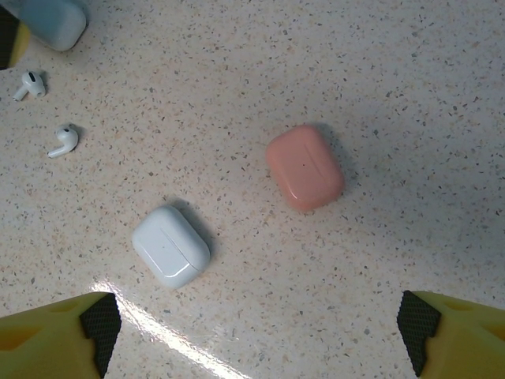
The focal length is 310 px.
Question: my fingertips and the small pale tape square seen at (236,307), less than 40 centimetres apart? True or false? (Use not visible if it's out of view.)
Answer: not visible

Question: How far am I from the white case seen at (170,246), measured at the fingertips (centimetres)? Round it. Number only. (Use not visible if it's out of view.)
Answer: 14

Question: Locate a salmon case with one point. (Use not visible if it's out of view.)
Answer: (304,167)

